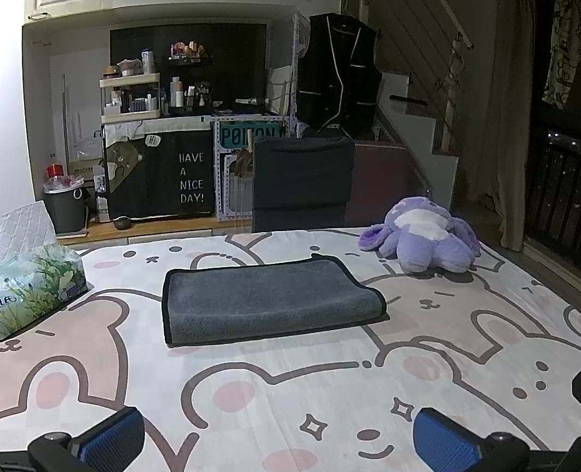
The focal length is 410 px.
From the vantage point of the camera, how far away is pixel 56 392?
1.242ft

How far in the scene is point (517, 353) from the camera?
19.53 inches

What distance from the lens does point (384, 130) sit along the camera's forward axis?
2378 mm

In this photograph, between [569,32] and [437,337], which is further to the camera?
[569,32]

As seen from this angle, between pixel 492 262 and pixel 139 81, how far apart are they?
1.95 m

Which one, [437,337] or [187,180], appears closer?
[437,337]

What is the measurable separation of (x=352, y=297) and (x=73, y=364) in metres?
0.38

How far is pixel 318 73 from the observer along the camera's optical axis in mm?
2105

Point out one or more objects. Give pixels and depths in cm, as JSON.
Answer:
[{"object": "dark chair", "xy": [302, 182], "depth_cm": 145.9}, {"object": "purple plush toy", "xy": [425, 237], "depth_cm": 70.1}, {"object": "tissue pack", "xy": [28, 283], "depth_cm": 48.0}, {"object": "grey towel", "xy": [269, 300], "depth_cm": 56.6}, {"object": "cartoon-bear tablecloth", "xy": [280, 387], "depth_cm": 41.8}]

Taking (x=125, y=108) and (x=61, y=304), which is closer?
(x=61, y=304)

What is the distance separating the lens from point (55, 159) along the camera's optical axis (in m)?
2.23

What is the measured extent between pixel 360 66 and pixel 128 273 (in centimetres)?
192.0

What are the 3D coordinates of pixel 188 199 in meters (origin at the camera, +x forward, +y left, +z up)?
(2.291, 0.575, 0.222)

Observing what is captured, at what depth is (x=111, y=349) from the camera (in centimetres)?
46.1

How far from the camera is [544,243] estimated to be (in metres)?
2.75

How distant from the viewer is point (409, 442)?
0.35 meters

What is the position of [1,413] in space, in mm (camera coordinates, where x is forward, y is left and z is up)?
(337, 321, -178)

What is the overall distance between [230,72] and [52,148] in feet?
3.89
